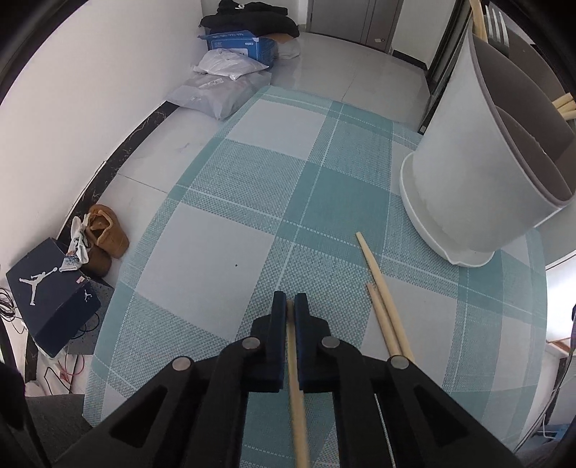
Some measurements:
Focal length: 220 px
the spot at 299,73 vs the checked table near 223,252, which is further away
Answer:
spot at 299,73
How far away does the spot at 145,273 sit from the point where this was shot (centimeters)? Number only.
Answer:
12.6
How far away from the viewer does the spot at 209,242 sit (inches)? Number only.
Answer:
5.4
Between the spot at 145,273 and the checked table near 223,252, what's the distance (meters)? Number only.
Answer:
0.057
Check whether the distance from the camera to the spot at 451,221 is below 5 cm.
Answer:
No
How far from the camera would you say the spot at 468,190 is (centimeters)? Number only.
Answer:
9.1
